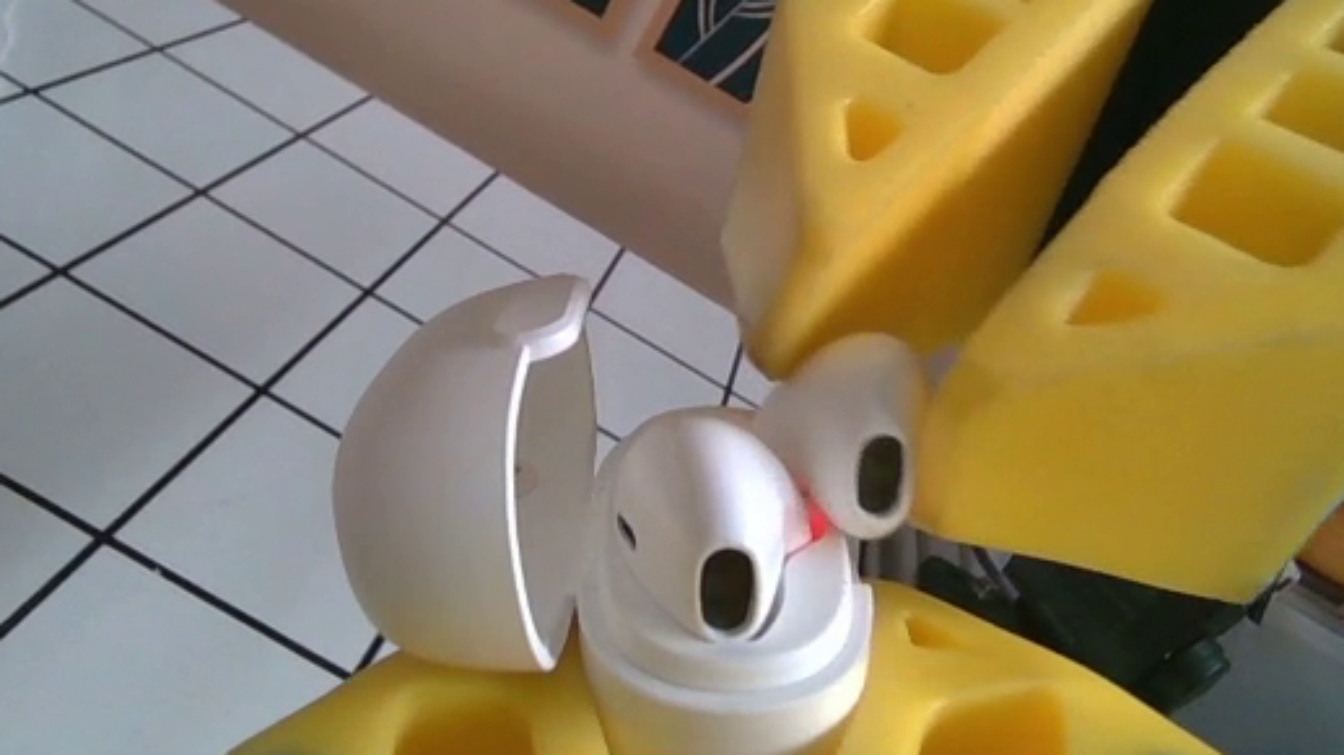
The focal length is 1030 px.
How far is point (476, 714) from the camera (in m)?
0.069
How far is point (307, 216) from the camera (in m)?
0.554
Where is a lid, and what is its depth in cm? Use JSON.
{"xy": [465, 457], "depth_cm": 6.6}
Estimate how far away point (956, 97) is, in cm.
8.5
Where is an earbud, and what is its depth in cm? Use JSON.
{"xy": [841, 419], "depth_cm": 7.2}
